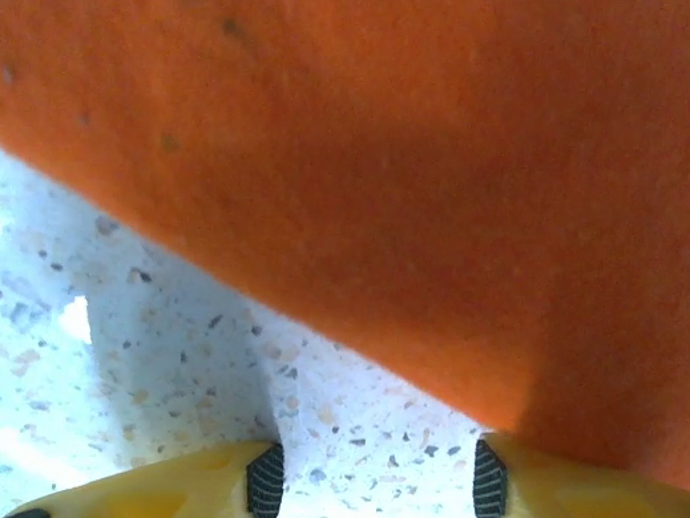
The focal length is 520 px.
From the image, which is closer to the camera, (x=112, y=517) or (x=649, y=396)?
(x=112, y=517)

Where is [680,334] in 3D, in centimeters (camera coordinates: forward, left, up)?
(8.6, -5.8, -1.3)

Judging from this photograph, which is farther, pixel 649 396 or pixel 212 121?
pixel 649 396

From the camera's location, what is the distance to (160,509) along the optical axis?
0.071 metres

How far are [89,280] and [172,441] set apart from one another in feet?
0.106

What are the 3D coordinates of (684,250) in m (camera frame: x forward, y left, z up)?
(0.079, -0.053, 0.001)

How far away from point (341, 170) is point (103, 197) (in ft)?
0.097

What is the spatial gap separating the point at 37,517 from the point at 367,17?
70 millimetres

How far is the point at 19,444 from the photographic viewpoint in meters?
0.082

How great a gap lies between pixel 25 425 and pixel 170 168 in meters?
0.050

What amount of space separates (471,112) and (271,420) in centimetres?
5.8

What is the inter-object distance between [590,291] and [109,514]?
0.076 m

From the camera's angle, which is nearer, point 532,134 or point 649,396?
point 532,134

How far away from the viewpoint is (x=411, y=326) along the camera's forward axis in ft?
0.263

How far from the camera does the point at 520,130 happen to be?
0.067m

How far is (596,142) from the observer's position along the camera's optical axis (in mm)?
69

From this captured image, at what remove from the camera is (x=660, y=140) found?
7.0cm

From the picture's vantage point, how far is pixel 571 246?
0.076 metres

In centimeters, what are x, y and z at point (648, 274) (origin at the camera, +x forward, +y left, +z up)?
(8.0, -4.8, -0.2)

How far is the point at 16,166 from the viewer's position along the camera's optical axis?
62 millimetres

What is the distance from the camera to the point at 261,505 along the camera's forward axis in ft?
0.270
